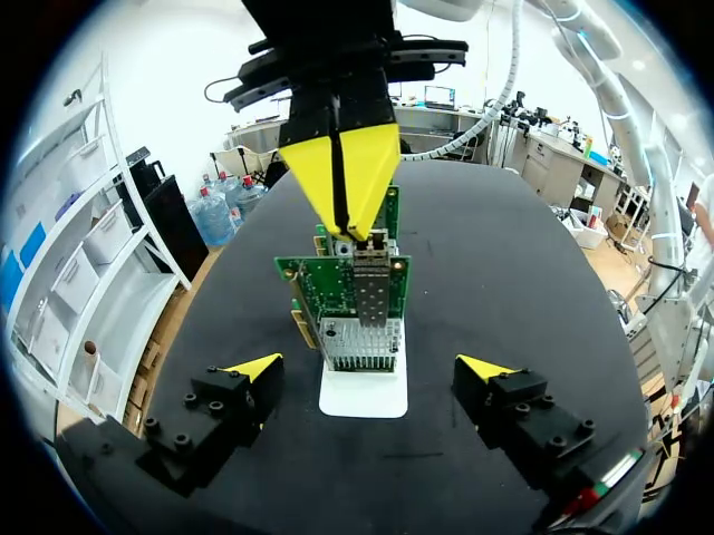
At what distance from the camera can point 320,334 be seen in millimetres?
148

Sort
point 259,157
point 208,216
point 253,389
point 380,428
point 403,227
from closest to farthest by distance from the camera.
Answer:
point 253,389
point 380,428
point 403,227
point 208,216
point 259,157

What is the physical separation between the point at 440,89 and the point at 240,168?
2233 millimetres

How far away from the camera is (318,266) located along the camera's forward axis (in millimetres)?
111

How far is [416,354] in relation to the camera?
0.223m

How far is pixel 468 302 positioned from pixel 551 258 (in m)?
0.212

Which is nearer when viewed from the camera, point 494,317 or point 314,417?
point 314,417

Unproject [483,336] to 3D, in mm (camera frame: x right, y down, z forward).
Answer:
(128, 70, 231)

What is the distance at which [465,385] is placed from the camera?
9.2 centimetres

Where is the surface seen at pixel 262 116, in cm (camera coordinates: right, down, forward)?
(-118.1, -175.6, 201.2)

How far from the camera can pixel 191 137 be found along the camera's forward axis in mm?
1434

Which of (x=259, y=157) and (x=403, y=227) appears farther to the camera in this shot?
(x=259, y=157)

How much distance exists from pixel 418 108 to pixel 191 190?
2357mm

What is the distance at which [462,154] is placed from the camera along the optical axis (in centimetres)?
175.1

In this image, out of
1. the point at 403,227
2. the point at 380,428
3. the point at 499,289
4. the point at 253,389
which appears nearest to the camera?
the point at 253,389

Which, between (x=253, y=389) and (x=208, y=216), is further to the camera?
(x=208, y=216)

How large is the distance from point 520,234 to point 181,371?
0.563 meters

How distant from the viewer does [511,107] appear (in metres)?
1.557

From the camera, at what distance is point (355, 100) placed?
0.289 feet

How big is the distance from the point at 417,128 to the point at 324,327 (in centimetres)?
284.2

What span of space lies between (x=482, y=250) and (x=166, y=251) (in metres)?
1.627

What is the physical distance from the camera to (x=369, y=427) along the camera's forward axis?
0.572 ft

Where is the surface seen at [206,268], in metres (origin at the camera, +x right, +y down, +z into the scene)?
(-1.192, -0.034, 1.445)
